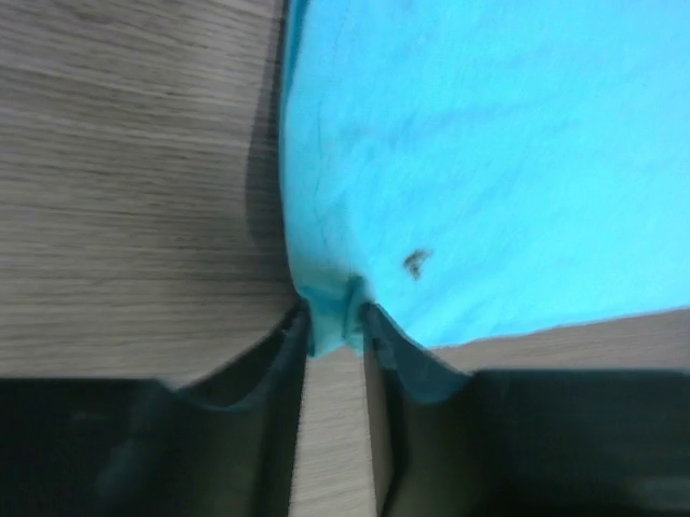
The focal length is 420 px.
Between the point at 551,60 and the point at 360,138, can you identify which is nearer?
the point at 360,138

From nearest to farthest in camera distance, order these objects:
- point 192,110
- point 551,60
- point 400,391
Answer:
point 400,391 < point 192,110 < point 551,60

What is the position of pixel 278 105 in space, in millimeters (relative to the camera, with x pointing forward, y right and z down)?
(124, -20, -46)

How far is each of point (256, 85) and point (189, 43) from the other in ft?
0.065

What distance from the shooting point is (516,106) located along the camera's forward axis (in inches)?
6.24

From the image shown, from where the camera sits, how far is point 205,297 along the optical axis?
13.5cm

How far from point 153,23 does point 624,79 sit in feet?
0.606

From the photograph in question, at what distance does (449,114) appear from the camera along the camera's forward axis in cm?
14.7

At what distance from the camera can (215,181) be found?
12.4 centimetres

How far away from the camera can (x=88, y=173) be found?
0.358 feet

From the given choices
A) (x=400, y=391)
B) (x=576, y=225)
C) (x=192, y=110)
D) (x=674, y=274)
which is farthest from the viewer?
(x=674, y=274)

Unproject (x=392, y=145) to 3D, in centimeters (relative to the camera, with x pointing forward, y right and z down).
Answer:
(14.3, 1.6, -3.9)

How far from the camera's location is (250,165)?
0.415 ft

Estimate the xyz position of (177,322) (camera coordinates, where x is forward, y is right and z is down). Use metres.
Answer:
(0.134, -0.053, 0.020)

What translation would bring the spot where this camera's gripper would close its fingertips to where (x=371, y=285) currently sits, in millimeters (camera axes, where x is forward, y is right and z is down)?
(11, 13, -9)

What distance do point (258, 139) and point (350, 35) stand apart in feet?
0.134

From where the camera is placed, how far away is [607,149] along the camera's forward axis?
19.0 centimetres

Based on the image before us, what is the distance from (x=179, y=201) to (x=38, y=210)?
3.4 cm

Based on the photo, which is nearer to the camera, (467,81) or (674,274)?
(467,81)

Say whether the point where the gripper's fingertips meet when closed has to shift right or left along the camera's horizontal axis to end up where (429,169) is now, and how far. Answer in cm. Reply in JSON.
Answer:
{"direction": "right", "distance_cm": 3.3}

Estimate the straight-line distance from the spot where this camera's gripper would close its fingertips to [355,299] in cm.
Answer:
1.1

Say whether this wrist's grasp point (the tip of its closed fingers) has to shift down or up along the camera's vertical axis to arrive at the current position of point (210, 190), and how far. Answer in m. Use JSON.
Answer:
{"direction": "up", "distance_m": 0.039}

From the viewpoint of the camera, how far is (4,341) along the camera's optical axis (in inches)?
4.49

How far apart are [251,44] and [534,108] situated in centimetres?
10.9

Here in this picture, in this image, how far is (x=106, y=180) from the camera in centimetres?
11.1

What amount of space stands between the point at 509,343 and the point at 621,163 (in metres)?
0.101
